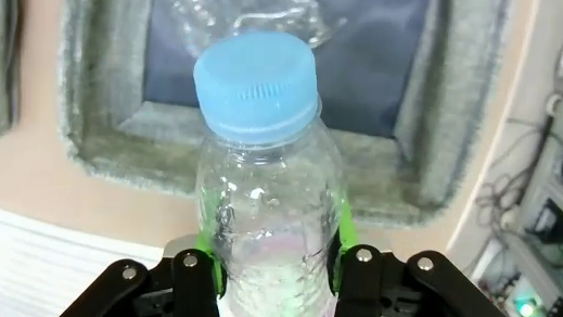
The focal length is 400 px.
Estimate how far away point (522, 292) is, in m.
1.463
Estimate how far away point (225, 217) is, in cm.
10.9
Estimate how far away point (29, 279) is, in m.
0.613
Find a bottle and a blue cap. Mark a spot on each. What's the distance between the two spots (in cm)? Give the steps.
Bottle: pixel (269, 179), depth ≈ 10.4 cm
Blue cap: pixel (254, 78), depth ≈ 9.3 cm
Difference in the image plane ≈ 2.6 cm
Depth difference = 10.4 − 9.3 = 1.1 cm
Distance = √(difference in the image plane² + depth difference²) = √(2.6² + 1.1²) = 2.8 cm
